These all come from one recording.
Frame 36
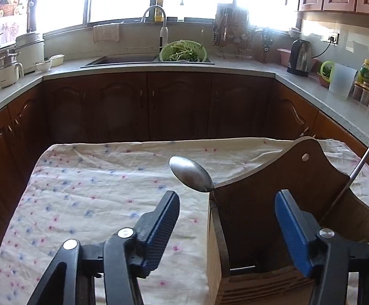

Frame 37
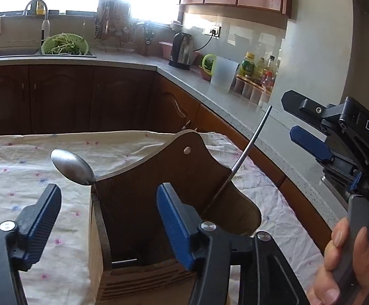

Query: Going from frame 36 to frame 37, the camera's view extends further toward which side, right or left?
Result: right
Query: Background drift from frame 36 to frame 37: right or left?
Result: left
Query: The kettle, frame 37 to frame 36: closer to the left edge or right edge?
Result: right edge
